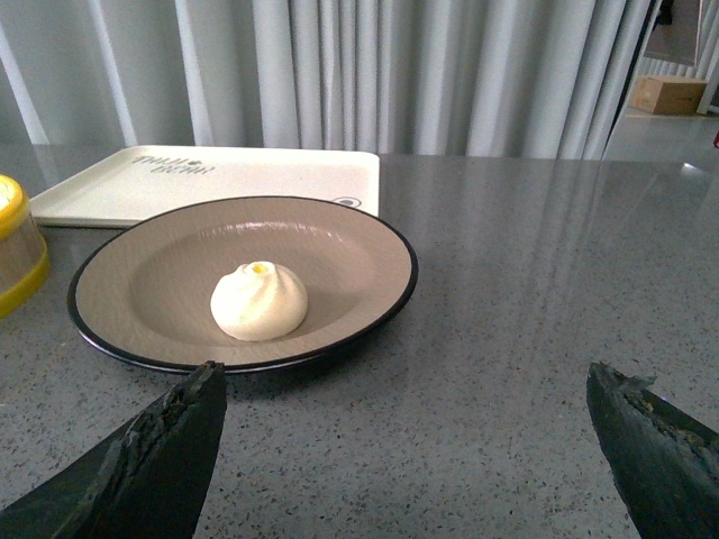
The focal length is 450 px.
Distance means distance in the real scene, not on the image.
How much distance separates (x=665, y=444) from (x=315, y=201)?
338 millimetres

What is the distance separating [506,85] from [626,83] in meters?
0.178

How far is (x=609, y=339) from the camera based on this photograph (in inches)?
12.43

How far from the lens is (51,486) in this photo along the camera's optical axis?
0.063m

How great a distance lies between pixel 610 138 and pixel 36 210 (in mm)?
800

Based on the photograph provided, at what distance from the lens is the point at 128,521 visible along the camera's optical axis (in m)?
0.066

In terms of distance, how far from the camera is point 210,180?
578 mm

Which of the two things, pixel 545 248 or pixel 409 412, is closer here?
pixel 409 412

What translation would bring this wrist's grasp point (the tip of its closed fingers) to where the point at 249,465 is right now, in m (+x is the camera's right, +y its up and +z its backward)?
(-0.062, -0.072, -0.120)

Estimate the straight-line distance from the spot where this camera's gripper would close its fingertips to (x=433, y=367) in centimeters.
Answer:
19.2

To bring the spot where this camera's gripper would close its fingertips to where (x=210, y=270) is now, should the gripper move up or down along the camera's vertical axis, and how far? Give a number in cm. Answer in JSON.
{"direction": "up", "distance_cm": 2.6}

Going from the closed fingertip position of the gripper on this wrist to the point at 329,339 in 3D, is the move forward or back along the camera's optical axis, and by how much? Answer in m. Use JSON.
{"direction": "forward", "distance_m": 0.137}

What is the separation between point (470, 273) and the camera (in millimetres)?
393

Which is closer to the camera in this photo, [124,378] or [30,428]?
[30,428]

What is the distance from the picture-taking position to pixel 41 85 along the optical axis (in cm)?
67.4

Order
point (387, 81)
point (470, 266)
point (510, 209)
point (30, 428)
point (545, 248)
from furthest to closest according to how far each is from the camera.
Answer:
point (387, 81), point (510, 209), point (545, 248), point (470, 266), point (30, 428)

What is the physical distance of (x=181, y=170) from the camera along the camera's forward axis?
2.007 feet

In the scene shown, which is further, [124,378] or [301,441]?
[124,378]

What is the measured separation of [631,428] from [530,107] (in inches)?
29.07

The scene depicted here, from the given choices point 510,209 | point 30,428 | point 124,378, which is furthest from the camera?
point 510,209

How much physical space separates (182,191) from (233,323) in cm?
34.6

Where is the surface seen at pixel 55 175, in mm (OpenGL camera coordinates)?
(-416, 136, -605)

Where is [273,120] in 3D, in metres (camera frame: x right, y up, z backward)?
(-0.136, 0.244, -0.703)

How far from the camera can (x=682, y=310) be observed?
1.150ft

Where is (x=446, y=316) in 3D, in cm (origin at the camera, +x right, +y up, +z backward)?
(6.5, -3.1, -33.6)

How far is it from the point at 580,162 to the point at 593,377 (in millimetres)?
699

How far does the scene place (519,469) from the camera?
22.2cm
